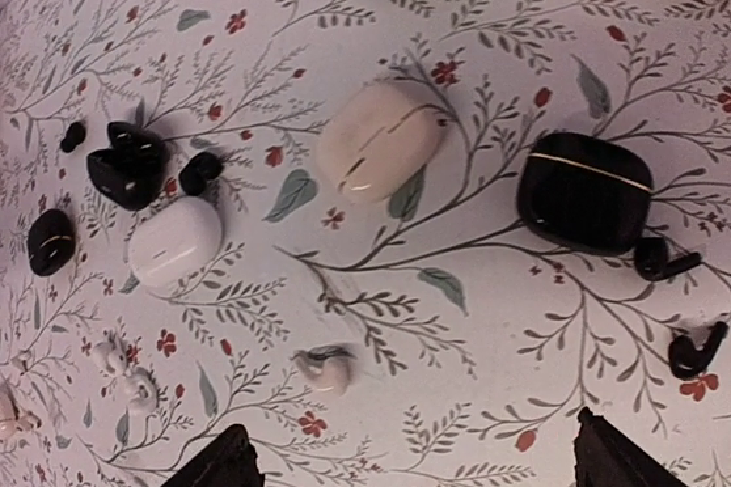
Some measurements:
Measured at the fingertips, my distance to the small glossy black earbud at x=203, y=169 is 19 cm.
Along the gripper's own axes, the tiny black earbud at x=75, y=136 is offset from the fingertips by 26 cm to the left, 3 cm up and 21 cm forward.
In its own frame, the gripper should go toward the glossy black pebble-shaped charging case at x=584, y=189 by 6 cm to the right and 3 cm up.
